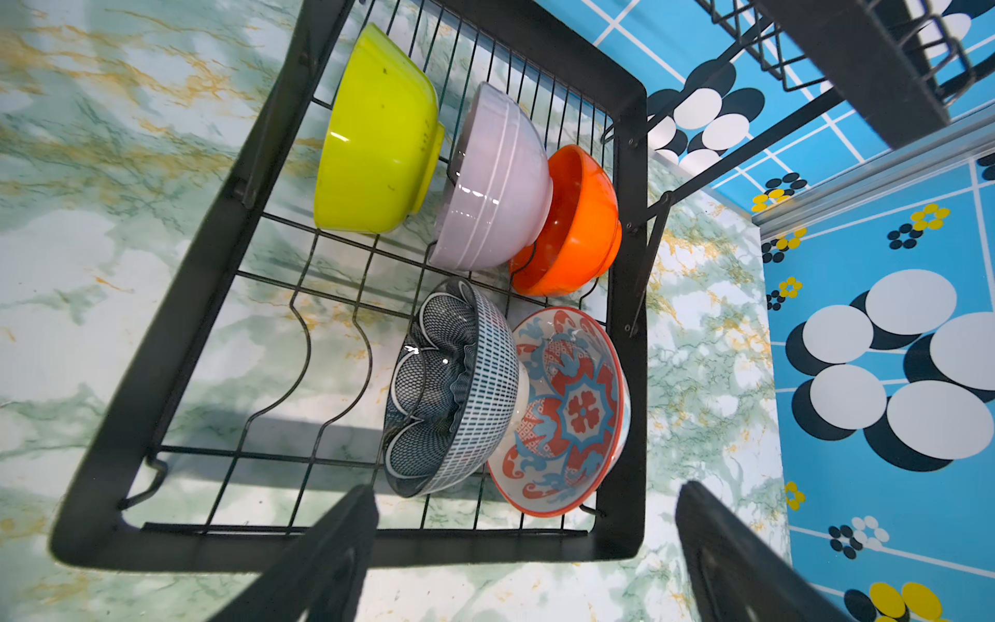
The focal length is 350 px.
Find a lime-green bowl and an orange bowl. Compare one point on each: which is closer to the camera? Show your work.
Lime-green bowl: pixel (385, 137), depth ≈ 17.8 cm
Orange bowl: pixel (571, 253), depth ≈ 22.9 cm
Compare the depths: 17.8 < 22.9
Closer to the camera: lime-green bowl
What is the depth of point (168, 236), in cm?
21.2
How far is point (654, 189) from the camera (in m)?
0.440
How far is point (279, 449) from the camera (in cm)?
21.3
